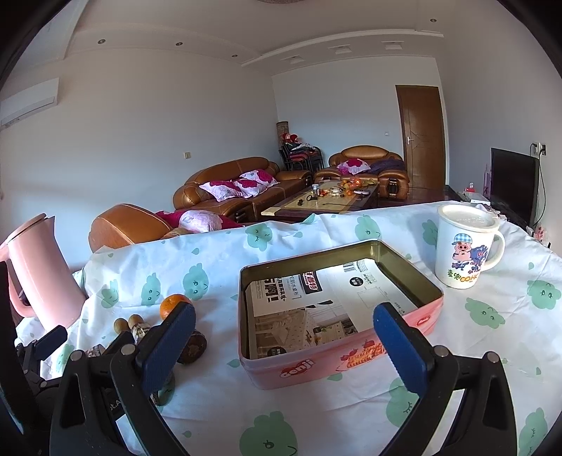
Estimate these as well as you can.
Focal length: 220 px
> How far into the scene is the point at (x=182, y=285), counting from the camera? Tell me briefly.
The point at (x=182, y=285) sits about 31.5 cm away.
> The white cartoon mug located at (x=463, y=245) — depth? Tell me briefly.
Approximately 19.6 cm.
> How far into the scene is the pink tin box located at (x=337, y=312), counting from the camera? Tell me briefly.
Around 23.8 cm.
